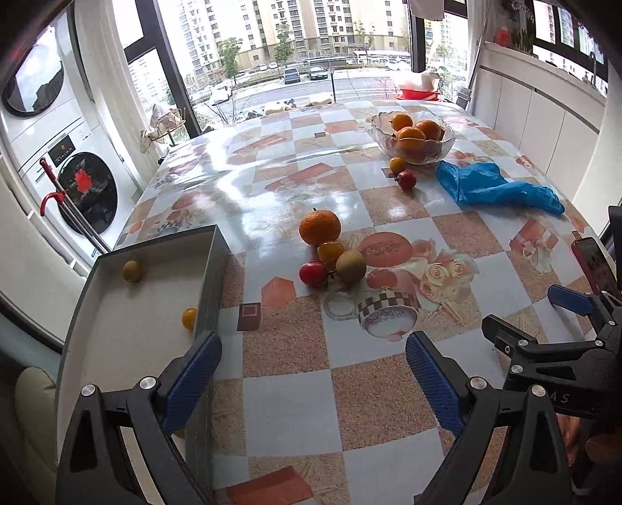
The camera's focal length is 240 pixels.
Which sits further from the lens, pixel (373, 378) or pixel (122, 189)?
Pixel (122, 189)
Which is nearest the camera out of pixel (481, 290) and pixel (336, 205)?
Pixel (481, 290)
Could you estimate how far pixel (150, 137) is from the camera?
About 1043mm
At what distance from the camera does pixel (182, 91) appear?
About 1138mm
